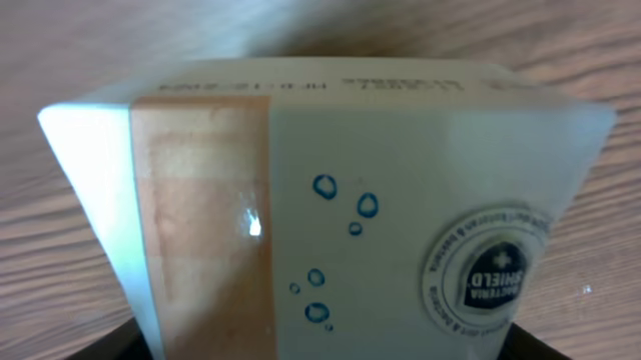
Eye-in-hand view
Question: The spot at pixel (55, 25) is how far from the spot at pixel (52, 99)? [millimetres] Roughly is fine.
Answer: 28

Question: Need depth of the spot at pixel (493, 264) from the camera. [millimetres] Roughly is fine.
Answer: 49

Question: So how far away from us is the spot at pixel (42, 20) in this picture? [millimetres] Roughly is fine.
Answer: 114

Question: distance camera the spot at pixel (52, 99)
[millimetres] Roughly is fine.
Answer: 125

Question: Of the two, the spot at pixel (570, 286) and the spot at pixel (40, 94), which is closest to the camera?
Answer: spot at pixel (40, 94)

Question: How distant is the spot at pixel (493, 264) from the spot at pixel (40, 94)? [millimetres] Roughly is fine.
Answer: 160

